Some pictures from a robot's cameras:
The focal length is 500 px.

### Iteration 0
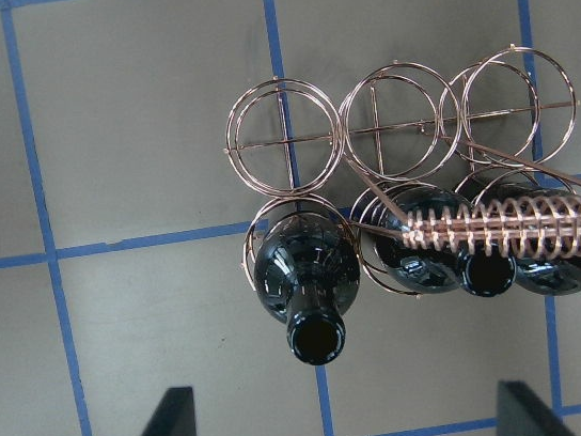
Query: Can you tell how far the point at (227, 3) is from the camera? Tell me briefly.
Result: Its depth is about 46.0 cm.
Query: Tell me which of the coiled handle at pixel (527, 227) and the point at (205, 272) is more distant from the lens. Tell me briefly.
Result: The point at (205, 272) is the farther one.
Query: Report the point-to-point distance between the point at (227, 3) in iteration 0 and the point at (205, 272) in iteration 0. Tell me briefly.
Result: The distance is about 25.7 cm.

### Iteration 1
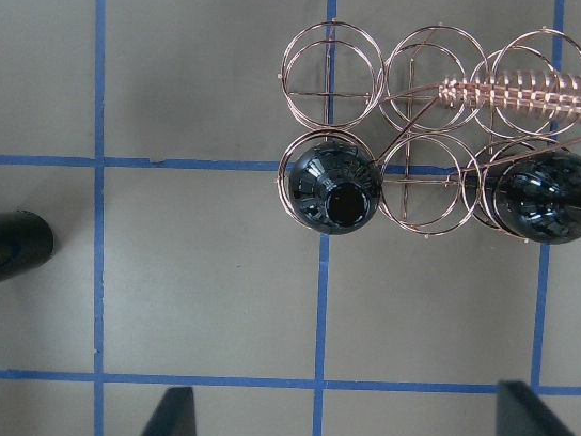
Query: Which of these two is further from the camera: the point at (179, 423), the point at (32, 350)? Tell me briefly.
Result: The more distant is the point at (32, 350).
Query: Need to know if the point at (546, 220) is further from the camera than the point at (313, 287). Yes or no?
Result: No.

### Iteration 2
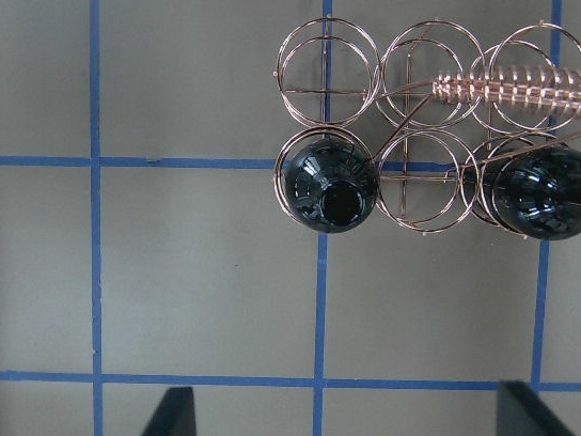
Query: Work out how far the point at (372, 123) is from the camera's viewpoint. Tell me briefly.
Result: The point at (372, 123) sits about 52.1 cm away.
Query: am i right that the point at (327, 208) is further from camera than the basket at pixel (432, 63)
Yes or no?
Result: No.
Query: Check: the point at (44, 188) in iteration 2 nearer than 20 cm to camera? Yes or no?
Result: No.
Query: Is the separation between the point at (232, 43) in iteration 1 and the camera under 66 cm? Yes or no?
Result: Yes.
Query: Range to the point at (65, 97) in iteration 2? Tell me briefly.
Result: Approximately 53.1 cm.
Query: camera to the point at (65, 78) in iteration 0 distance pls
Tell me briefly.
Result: About 47.0 cm from the camera.
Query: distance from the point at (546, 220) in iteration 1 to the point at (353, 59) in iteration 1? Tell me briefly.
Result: It's about 26.3 cm.
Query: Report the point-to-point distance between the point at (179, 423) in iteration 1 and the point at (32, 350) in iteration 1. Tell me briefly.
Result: They're about 51.2 cm apart.
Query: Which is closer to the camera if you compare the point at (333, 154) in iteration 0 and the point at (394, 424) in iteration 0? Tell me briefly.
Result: The point at (333, 154) in iteration 0 is closest.
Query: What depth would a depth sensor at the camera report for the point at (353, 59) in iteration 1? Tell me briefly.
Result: I'd say 51.9 cm.
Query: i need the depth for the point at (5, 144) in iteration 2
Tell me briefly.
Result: The depth is 53.9 cm.
